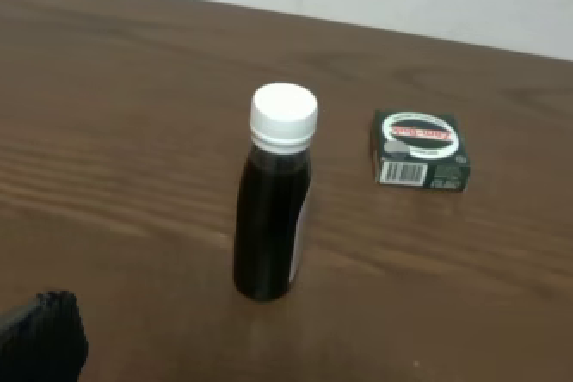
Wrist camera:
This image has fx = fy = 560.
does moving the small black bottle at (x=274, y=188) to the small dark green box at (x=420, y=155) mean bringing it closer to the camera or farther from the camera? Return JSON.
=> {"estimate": "farther"}
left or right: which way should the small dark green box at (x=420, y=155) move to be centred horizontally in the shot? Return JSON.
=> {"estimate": "left"}
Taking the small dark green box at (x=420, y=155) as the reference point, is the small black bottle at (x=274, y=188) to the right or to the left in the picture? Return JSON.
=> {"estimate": "left"}
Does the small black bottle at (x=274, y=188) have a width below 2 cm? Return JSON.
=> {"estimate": false}
